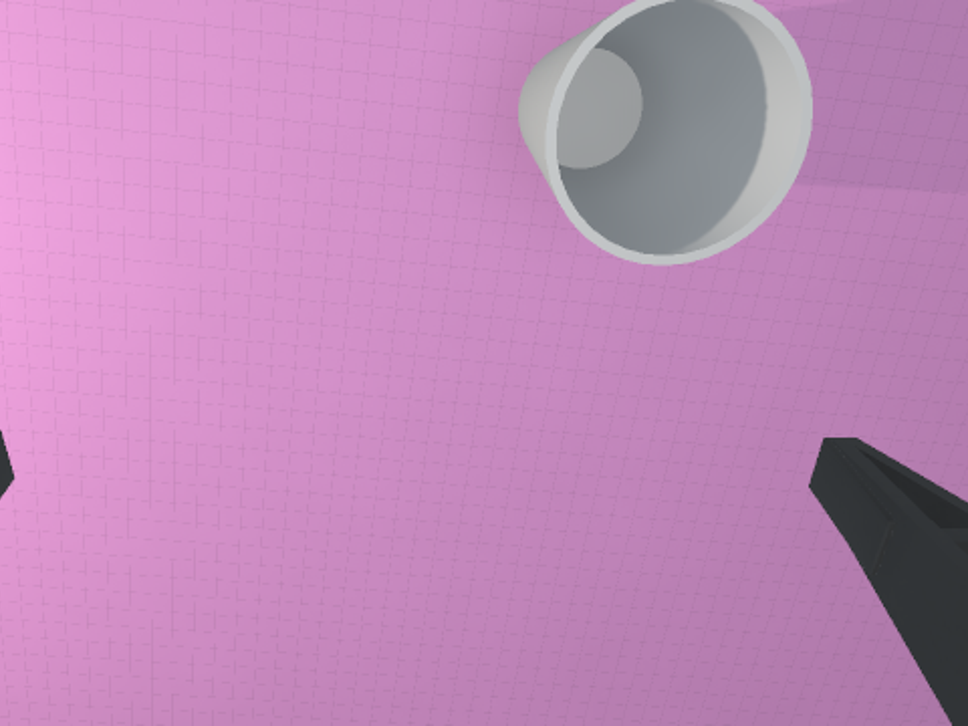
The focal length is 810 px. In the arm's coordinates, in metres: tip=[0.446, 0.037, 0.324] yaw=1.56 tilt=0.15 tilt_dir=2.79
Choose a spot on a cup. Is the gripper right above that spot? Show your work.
Cup: pixel (670, 126)
Where the gripper would land: (382, 172)
Offset right in the image ≈ 0.106 m
Offset up in the image ≈ 0.021 m
Image right, in the arm's axes = (cos(yaw), sin(yaw)) = (cos(1.56), sin(1.56)) = (0.011, 1.000)
Image up, in the arm's axes = (-sin(yaw), cos(yaw)) = (-1.000, 0.011)
Move = offset right × image right + offset up × image up = 0.106 × (0.011, 1.000) + 0.021 × (-1.000, 0.011) = (-0.020, 0.106) m
New position = tip + move = (0.446, 0.037) + (-0.020, 0.106) = (0.426, 0.143) m
Distance to move = √((-0.020)² + 0.106²) = 0.108 m
Lined up (within 0.02 m)? 0.108 ≥ 0.02, so no
